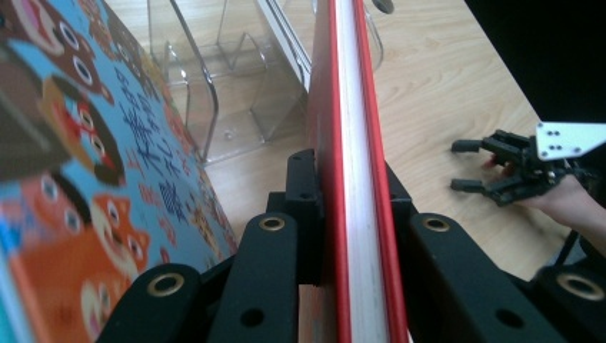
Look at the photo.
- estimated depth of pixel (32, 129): 0.082 meters
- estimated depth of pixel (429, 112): 0.505 meters
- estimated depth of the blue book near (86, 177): 0.097 meters
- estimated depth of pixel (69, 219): 0.080 meters
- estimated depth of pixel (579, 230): 0.426 meters
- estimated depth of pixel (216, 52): 0.384 meters
